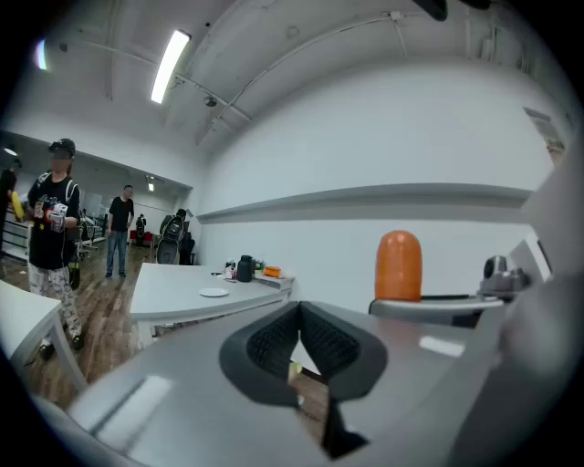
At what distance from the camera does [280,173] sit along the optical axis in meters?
1.161

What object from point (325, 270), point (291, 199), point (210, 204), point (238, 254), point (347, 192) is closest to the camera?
point (347, 192)

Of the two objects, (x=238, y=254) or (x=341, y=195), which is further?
(x=238, y=254)

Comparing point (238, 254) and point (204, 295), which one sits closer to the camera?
point (204, 295)

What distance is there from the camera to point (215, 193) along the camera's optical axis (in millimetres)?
2010

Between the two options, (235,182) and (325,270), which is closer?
(325,270)

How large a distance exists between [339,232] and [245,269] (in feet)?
2.614

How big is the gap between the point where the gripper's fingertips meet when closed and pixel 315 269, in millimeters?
933

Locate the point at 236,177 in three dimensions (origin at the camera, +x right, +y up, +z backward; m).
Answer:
(-0.751, 0.743, -1.662)

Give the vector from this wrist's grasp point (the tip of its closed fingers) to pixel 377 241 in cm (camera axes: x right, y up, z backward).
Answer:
(52.0, 0.5, -68.5)

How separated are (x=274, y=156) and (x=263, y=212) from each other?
1.938ft

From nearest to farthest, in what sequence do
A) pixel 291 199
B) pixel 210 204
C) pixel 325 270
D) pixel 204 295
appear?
pixel 204 295 < pixel 325 270 < pixel 291 199 < pixel 210 204

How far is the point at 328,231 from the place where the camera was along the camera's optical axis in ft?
3.261

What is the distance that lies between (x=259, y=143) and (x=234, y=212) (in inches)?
37.50

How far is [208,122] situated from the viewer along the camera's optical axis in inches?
78.54

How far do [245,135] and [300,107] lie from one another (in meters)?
1.039

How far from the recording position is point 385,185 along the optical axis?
0.672 metres

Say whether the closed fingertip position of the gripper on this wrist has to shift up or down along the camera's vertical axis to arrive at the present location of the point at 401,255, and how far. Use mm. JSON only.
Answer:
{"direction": "up", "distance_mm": 32}

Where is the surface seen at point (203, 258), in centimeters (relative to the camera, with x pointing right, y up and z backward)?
(-166.6, -46.3, -226.8)

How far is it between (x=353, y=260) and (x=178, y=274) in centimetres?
134.1

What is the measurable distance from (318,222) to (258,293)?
67.3 cm

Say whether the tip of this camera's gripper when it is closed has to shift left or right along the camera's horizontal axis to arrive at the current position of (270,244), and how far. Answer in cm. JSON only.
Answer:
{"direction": "left", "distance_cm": 23.3}

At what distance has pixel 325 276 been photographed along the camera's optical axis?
952mm

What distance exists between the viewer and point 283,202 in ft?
4.016

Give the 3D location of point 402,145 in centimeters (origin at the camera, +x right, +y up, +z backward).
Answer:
(66.3, 53.8, -62.2)

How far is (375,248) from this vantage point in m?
0.796

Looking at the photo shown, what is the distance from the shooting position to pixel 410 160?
0.594 metres
